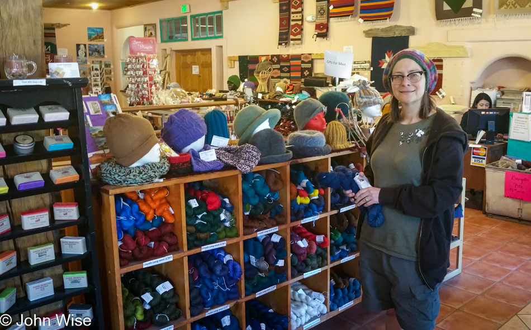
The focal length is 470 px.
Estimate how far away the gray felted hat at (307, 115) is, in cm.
293.2
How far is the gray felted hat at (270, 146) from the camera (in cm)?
250.0
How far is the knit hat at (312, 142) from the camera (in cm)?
267.4
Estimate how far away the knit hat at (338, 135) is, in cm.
293.8
